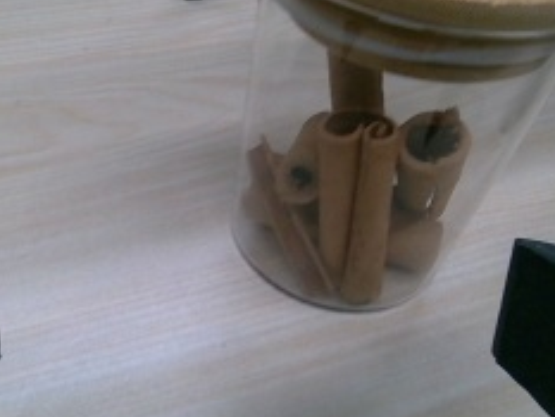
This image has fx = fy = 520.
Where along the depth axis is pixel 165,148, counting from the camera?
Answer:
18.5 cm
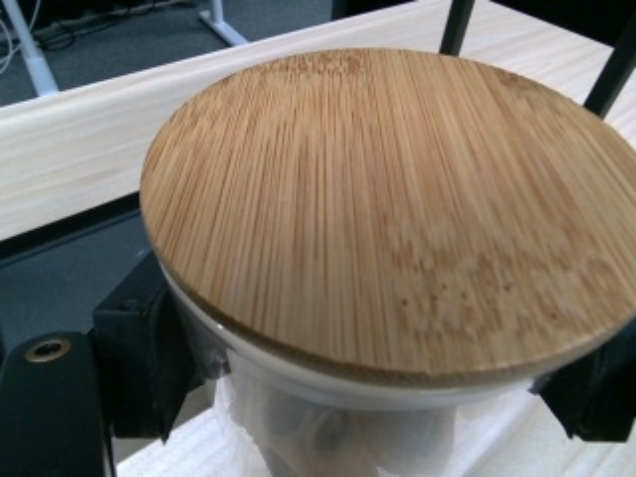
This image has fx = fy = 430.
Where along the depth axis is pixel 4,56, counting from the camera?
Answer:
159.6 cm
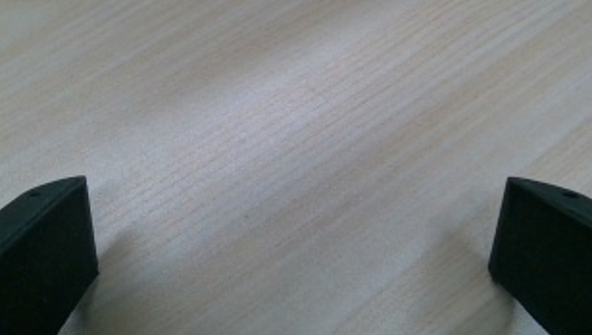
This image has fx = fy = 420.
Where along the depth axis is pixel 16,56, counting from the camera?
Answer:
11.9 cm
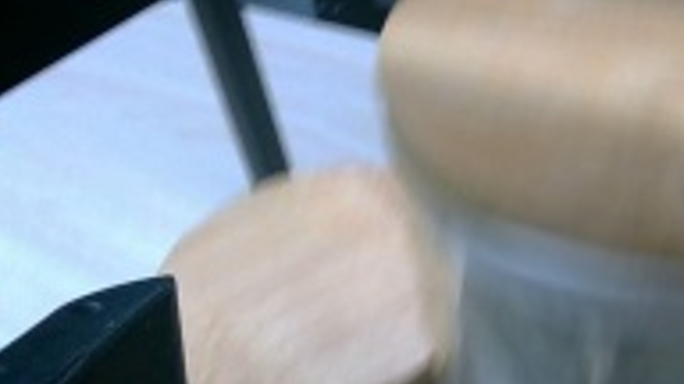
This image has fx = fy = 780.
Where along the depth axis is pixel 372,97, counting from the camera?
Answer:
39.5 cm
